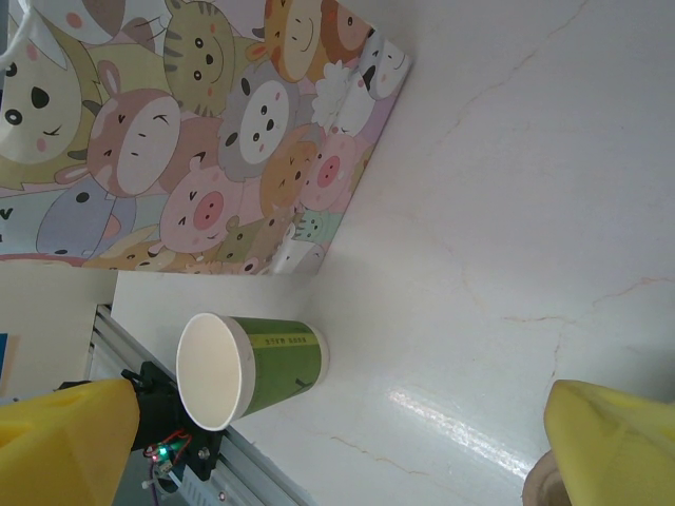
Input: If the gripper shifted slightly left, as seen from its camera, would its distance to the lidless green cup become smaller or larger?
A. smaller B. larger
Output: A
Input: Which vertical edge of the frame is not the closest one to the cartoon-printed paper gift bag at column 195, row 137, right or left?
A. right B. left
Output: A
